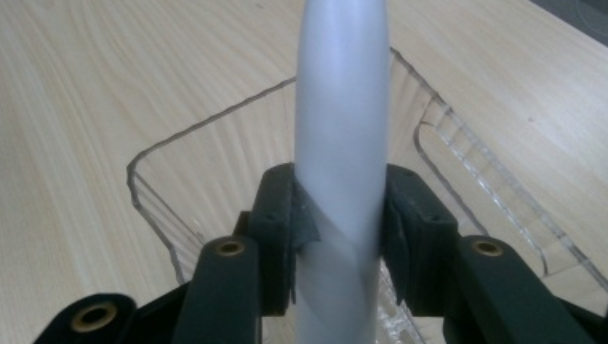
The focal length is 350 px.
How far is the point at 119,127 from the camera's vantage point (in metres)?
0.24

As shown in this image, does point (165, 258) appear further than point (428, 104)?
No

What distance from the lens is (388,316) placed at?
18.1cm

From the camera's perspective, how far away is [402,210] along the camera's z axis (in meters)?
0.08

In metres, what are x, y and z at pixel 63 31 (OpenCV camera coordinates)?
(-0.201, -0.118, 0.287)

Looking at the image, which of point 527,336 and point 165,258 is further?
point 165,258

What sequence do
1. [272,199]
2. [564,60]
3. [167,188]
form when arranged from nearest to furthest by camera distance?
1. [272,199]
2. [167,188]
3. [564,60]

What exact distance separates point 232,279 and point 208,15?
0.943 ft

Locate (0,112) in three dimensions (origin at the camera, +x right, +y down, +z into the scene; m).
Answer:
(-0.216, -0.042, 0.246)

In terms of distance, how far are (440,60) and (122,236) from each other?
10.14 inches

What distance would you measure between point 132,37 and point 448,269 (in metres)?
0.30

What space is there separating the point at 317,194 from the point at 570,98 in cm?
26.2

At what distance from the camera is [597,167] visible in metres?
0.23

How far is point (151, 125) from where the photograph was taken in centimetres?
24.0

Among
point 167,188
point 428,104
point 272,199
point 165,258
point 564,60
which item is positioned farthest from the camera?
point 564,60

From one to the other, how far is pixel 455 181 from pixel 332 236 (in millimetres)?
160

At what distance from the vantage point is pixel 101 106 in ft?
0.81

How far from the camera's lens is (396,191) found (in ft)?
0.29

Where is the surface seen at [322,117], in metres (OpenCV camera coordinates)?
(0.004, -0.013, 0.084)

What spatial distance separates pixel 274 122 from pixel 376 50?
16.3 centimetres

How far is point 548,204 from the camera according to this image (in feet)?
0.70

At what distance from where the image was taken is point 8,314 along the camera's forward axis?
18.3 cm

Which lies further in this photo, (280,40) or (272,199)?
(280,40)
